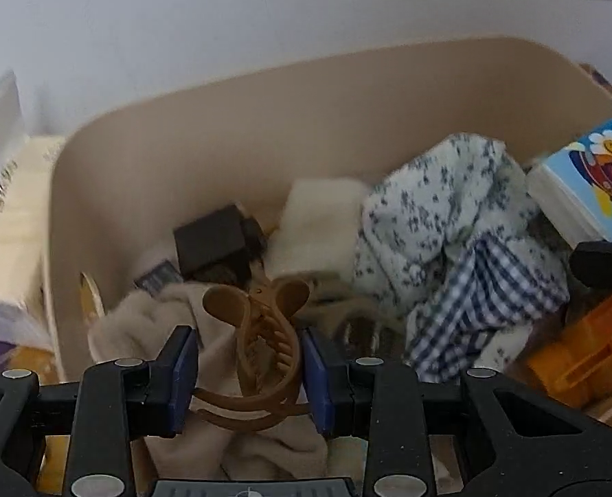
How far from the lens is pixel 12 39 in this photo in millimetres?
264

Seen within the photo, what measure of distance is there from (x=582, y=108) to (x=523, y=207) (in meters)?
0.098

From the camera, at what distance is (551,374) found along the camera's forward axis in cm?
19.9

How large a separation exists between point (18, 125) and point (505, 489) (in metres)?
0.309

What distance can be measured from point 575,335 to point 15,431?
8.27 inches

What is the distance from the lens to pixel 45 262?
0.171 meters

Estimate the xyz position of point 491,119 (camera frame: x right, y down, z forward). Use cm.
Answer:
(12.7, -8.5, 32.3)

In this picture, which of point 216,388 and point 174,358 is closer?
point 174,358

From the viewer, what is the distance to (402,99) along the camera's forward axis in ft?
0.947

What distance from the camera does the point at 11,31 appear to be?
0.854 ft

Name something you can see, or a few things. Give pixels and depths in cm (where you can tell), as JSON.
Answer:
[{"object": "beige oval plastic bin", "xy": [319, 90], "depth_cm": 26.2}, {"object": "beige cloth", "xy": [173, 318]}, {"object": "dark brown cube", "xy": [213, 241], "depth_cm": 27.4}]

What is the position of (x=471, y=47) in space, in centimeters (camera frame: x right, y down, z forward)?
(10.0, -11.6, 27.6)

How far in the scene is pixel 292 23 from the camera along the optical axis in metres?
0.339

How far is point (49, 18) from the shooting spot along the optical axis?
0.867 feet

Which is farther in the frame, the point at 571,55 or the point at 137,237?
the point at 571,55

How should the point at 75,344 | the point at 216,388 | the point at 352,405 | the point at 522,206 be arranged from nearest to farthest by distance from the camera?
1. the point at 352,405
2. the point at 75,344
3. the point at 216,388
4. the point at 522,206

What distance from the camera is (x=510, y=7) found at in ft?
1.295

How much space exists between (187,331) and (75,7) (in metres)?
0.243
